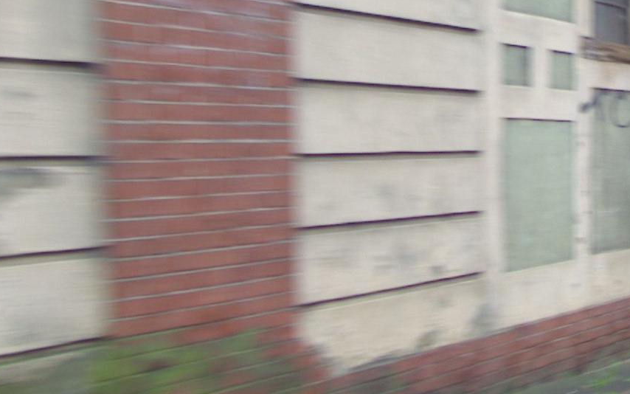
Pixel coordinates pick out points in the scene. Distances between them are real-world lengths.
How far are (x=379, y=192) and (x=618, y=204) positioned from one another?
7.75 feet

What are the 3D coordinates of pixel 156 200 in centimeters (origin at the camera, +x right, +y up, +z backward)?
(-66, -1, -325)

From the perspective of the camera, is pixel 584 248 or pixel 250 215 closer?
pixel 250 215

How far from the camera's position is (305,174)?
12.1 feet

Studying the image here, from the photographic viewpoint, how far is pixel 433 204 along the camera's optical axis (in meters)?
4.16

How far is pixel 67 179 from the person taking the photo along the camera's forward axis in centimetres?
307

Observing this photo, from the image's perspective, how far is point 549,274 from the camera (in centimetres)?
481

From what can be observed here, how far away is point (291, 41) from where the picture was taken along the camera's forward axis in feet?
11.7

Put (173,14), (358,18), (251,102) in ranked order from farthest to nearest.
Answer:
(358,18) > (251,102) > (173,14)

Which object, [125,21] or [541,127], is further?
[541,127]

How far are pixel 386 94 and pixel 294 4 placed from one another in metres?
0.71

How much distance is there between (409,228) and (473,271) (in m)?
0.62

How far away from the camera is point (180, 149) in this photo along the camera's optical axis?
3290 millimetres

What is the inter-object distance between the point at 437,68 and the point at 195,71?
4.91ft

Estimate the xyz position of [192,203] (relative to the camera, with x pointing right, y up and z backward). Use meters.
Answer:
(-0.52, -0.02, -3.34)

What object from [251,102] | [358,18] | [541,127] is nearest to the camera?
[251,102]

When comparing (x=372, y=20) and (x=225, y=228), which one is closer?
(x=225, y=228)

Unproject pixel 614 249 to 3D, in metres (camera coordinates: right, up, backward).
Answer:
(2.26, -0.39, -5.27)

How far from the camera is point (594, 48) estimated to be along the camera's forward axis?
4.99 metres

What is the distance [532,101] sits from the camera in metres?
4.66

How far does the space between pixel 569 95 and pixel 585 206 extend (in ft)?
2.53

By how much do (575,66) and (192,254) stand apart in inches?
120

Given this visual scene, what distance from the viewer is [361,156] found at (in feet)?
12.7
